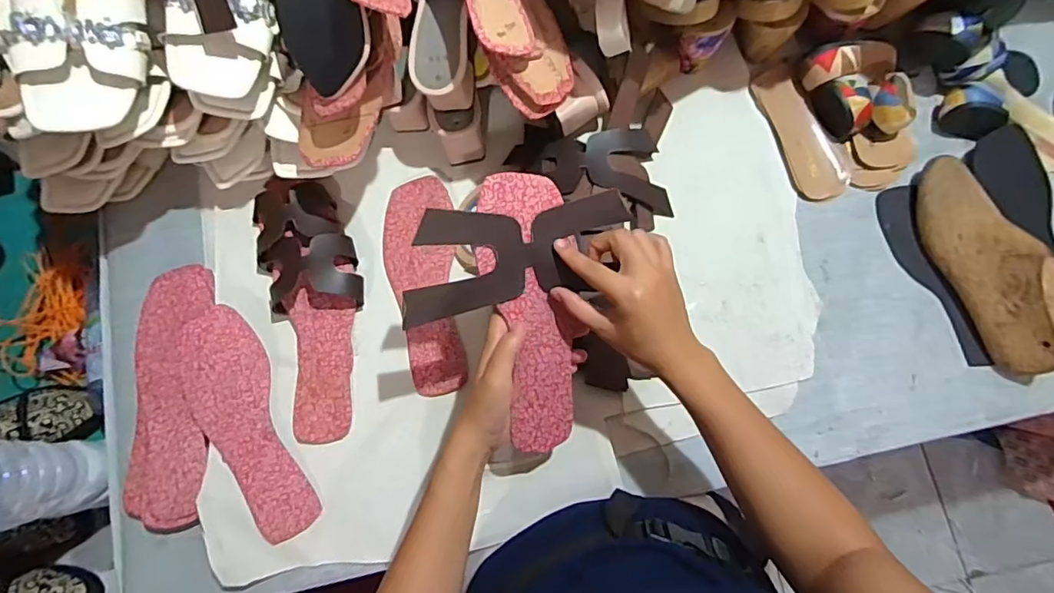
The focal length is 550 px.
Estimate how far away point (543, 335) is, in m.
0.462
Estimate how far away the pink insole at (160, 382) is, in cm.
56.2
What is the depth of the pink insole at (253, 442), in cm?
55.4
